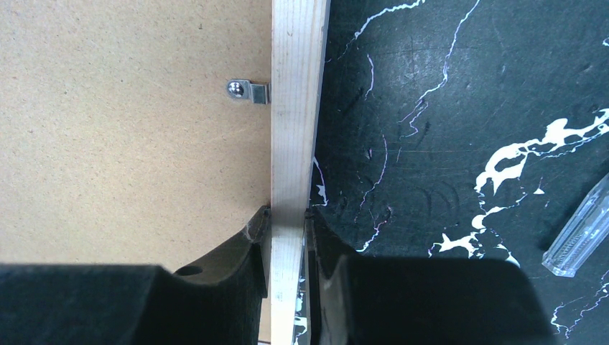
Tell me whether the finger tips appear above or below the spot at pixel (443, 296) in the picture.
Above.

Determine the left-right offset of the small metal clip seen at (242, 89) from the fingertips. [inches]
Left 0.6 inches.

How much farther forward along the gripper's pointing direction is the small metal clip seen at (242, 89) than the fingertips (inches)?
0.9 inches.

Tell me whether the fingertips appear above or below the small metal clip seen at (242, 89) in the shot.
Below.

